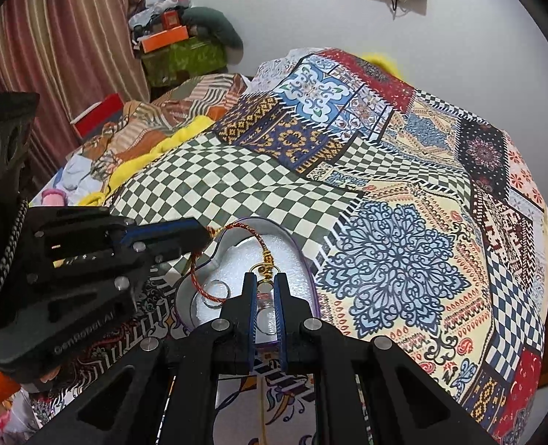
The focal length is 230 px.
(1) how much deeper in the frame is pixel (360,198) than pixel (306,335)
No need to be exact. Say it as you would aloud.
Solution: fifteen centimetres
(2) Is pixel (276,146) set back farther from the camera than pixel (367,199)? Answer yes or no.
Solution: yes
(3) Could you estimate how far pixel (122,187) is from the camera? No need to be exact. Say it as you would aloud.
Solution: twenty-seven centimetres
